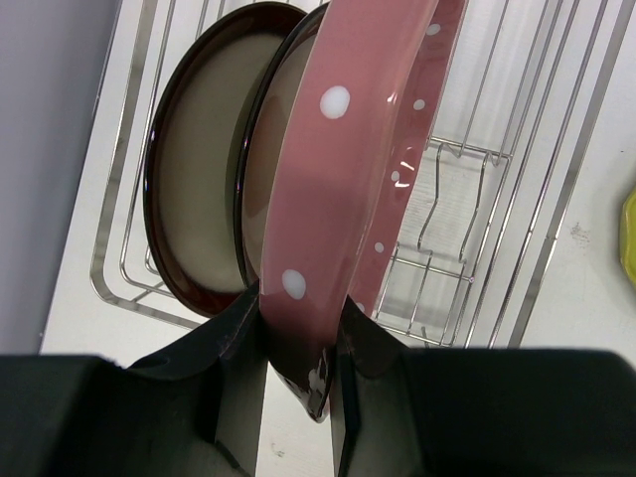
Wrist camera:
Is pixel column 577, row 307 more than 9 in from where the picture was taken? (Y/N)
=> Y
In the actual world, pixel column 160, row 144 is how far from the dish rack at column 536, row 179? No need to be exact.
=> 12 in
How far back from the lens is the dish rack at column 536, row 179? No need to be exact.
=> 14 in
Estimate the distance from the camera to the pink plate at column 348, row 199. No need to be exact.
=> 4 in
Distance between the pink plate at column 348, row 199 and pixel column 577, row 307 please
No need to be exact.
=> 14 in
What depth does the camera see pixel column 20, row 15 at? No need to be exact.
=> 13 in
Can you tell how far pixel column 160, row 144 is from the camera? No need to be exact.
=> 8 in
